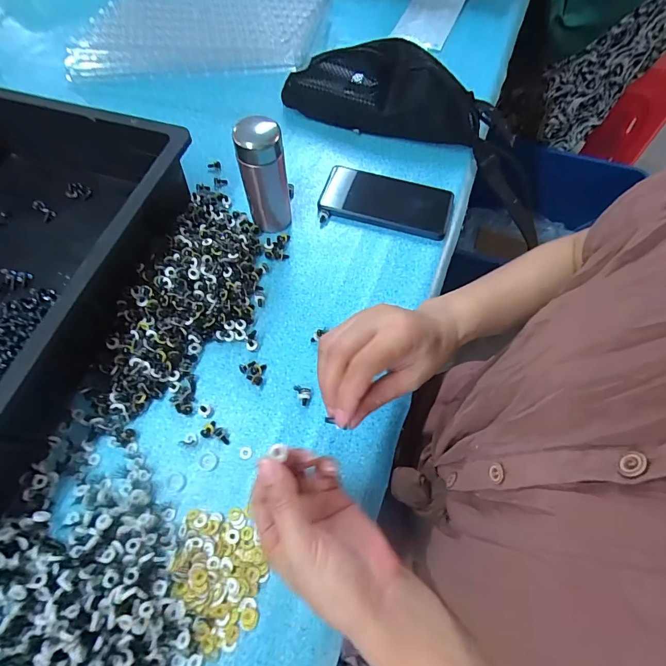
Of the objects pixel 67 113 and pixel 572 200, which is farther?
pixel 572 200

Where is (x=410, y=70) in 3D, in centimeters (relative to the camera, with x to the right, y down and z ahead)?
(10.6, -35.9, 52.3)

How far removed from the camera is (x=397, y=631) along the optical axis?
22.8 cm

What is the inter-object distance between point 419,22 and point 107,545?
0.906m

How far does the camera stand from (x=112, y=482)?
35.3 cm

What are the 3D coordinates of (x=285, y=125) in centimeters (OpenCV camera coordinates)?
(-7.0, -31.1, 57.0)

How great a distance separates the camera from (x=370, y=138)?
56.2 cm

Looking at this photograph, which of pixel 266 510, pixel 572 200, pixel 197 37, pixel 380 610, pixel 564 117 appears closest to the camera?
pixel 380 610

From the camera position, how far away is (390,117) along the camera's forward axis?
0.546m

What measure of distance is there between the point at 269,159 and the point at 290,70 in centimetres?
24.6

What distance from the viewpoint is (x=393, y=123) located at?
1.811 ft

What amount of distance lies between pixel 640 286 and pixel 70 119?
56.8cm

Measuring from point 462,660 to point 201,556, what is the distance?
210mm

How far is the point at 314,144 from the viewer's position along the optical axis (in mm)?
557

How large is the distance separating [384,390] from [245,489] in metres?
0.175

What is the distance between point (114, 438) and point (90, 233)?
26.6cm

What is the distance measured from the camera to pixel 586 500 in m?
0.186

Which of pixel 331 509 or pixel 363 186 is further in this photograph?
pixel 363 186

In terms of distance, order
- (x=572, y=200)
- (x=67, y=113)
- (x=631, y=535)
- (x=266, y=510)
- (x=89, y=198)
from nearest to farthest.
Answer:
(x=631, y=535)
(x=266, y=510)
(x=67, y=113)
(x=89, y=198)
(x=572, y=200)

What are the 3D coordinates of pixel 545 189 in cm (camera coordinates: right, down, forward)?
(75.5, -51.0, 135.6)

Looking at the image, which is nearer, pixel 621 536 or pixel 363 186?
pixel 621 536

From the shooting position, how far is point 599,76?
1.089 metres

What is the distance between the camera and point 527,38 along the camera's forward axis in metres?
1.148
